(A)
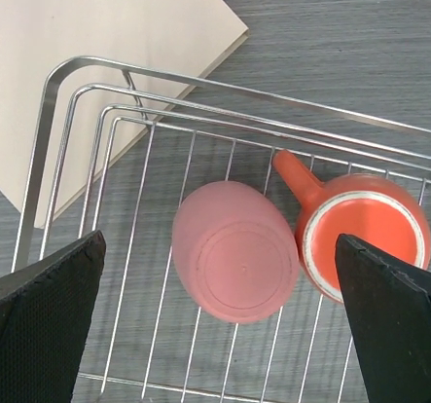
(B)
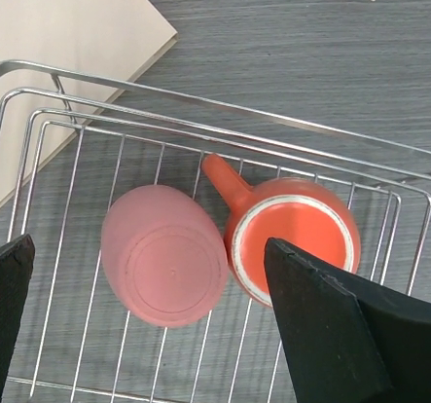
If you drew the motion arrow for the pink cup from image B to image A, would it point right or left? right
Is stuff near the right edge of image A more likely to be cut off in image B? no
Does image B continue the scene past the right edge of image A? yes
